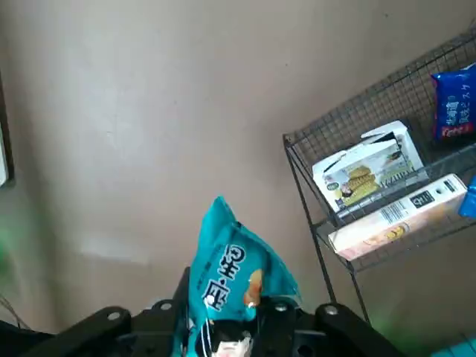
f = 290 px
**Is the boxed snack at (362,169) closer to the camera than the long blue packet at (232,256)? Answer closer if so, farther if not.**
Farther.

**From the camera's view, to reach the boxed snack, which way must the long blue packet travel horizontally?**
Right.

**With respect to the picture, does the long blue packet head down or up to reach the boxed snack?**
Up.

